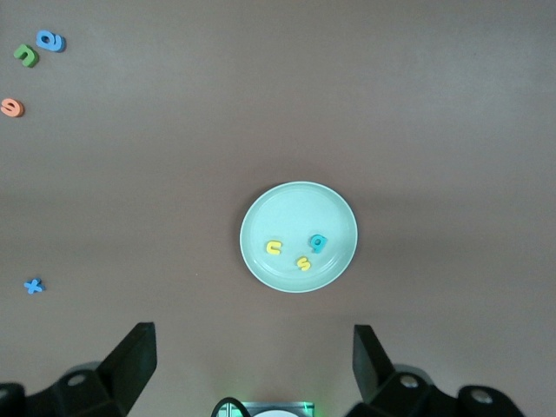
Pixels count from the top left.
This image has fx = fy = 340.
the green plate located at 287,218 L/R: right
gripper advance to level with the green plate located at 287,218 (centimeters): 41.3
